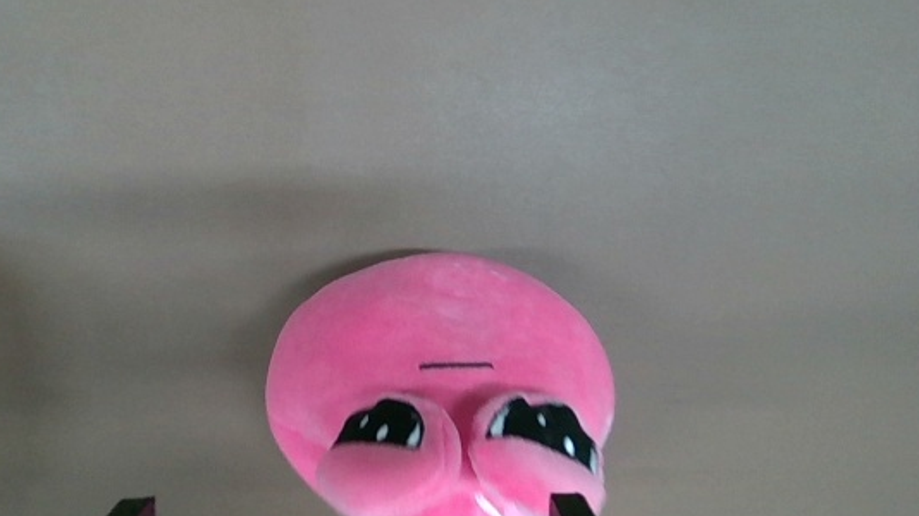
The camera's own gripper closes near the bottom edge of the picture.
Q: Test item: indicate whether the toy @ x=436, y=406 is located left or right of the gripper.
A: right
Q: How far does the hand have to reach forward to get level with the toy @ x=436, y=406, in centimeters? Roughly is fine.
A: around 13 centimeters
